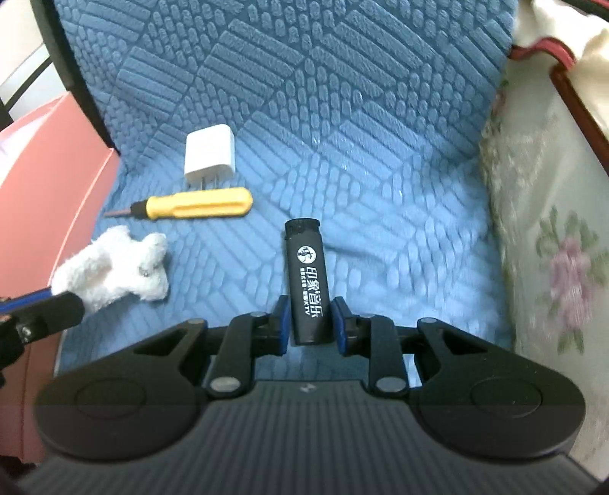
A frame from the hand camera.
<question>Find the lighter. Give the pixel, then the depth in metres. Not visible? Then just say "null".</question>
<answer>(x=306, y=281), 0.153 m</answer>
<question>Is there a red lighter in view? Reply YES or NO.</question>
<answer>NO.</answer>
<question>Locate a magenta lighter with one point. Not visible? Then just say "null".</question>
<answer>null</answer>
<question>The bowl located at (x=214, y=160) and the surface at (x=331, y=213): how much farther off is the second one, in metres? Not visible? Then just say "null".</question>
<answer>null</answer>
